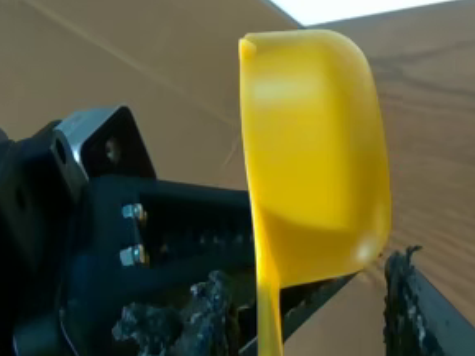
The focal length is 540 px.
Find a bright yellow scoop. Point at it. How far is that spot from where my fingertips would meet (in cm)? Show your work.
Where the fingertips would meet: at (291, 323), depth ~ 9.5 cm
Bright yellow scoop: at (314, 136), depth ~ 9.8 cm
Forward = object depth - fingertip depth = 9.8 - 9.5 = 0.3 cm
Right of the fingertips ~ 0.4 cm
Down from the fingertips ~ -3.3 cm
Total distance = sqrt(forward**2 + right**2 + down**2) = sqrt(0.3**2 + 0.4**2 + (-3.3)**2) = 3.3 cm
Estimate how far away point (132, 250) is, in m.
0.122
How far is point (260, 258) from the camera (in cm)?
9.9
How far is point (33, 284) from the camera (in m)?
0.117
